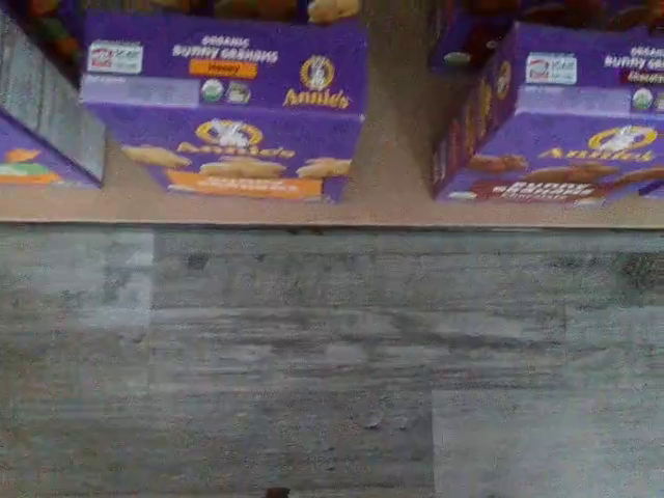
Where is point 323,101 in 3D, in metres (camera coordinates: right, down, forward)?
(-0.009, -0.077, 0.304)

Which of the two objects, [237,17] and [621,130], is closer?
[621,130]

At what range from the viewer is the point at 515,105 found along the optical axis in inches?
12.31

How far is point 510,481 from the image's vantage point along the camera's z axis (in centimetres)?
55.2

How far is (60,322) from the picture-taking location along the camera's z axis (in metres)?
0.545

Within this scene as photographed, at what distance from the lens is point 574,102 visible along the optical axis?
31.1cm

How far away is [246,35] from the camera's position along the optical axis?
305mm

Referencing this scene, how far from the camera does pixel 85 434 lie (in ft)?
1.754

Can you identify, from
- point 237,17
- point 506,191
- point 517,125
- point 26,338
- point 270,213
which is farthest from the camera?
point 26,338

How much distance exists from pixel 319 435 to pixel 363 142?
25.4 centimetres

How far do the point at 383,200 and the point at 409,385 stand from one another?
16.9 cm

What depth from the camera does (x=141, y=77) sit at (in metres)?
0.300

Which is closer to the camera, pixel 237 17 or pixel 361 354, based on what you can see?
pixel 237 17

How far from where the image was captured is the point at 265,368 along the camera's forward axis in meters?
0.551

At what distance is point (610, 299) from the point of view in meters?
0.579

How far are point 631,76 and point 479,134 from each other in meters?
0.088

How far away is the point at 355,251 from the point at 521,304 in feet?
0.523

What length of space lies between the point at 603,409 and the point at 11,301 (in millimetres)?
529

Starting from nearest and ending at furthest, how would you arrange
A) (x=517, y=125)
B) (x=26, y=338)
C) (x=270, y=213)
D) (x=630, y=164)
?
1. (x=517, y=125)
2. (x=630, y=164)
3. (x=270, y=213)
4. (x=26, y=338)

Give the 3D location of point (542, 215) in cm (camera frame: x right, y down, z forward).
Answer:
(16.5, -3.7, 51.3)

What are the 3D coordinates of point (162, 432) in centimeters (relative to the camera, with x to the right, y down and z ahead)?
(-15.3, 14.7, 53.9)

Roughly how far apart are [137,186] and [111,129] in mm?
163

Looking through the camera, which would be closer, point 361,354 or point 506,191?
point 506,191
